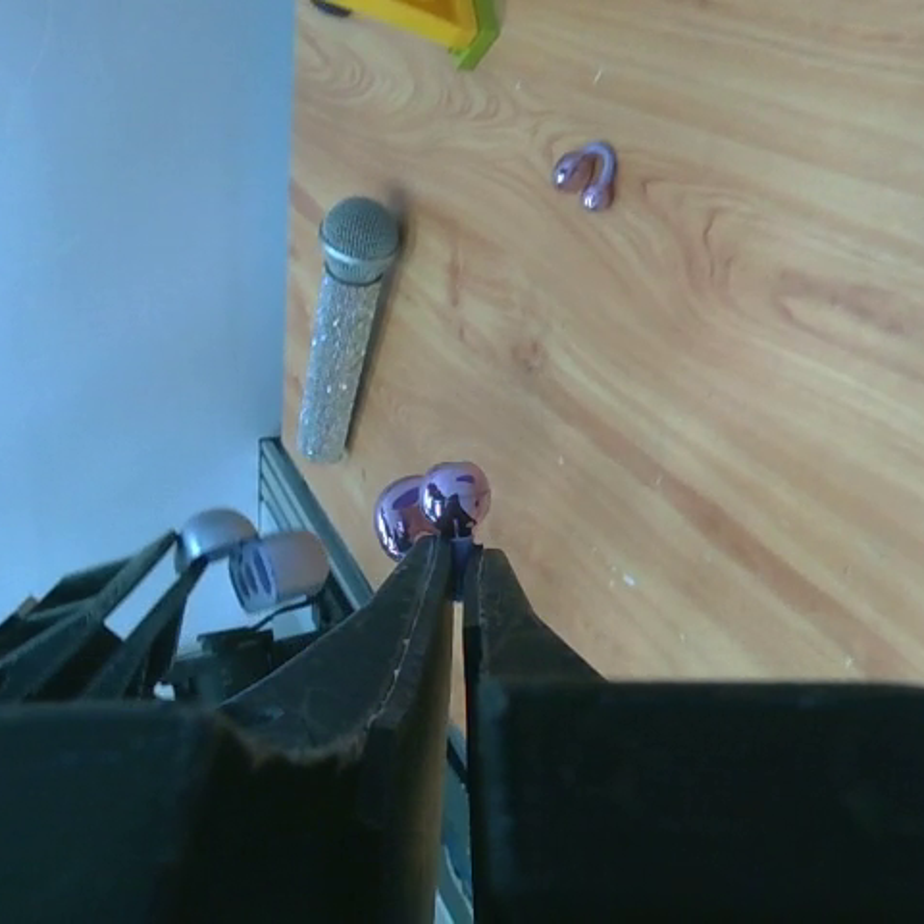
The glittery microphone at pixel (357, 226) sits 0.40 m from the gripper's fingertips.
